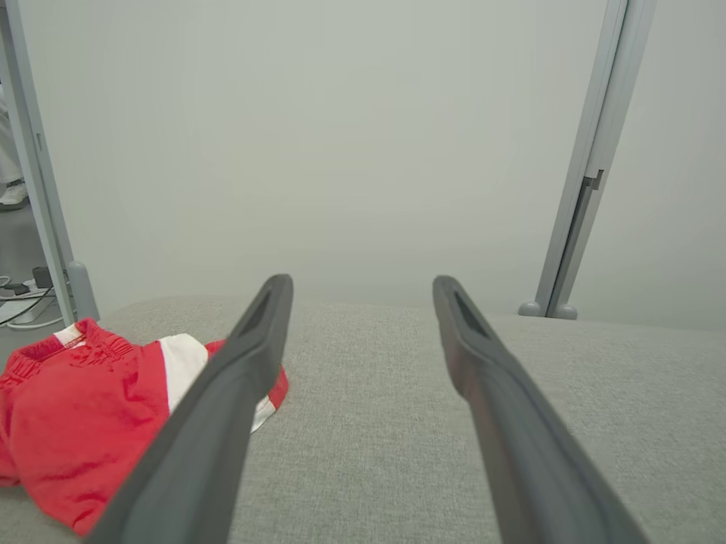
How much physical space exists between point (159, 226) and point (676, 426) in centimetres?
83.1

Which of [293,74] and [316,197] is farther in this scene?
[316,197]

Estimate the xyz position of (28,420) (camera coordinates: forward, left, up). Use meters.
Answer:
(0.211, 0.193, -0.086)

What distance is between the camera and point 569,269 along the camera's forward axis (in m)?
0.684

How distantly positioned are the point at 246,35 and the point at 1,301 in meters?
1.136

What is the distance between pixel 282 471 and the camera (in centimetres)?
23.4

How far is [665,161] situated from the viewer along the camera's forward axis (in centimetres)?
58.4

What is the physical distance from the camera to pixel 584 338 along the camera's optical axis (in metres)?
0.387

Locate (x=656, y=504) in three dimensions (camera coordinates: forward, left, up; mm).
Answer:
(212, -177, -140)

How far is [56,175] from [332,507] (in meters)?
0.853

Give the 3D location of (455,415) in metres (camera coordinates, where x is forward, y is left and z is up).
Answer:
(0.275, -0.069, -0.107)

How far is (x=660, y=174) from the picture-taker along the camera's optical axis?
0.594 meters

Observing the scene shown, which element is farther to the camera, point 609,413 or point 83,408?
point 609,413

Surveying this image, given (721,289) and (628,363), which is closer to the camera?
(628,363)

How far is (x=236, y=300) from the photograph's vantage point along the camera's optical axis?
466mm

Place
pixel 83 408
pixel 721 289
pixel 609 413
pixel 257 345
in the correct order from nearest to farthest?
pixel 257 345, pixel 83 408, pixel 609 413, pixel 721 289

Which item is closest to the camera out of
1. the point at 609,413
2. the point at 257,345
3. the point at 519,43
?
the point at 257,345

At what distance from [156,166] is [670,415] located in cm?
81.7

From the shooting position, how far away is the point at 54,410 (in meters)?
0.218

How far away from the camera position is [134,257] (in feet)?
2.575

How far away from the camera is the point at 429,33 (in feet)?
1.811

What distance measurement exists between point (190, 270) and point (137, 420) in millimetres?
597

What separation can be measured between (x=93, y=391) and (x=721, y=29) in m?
0.872
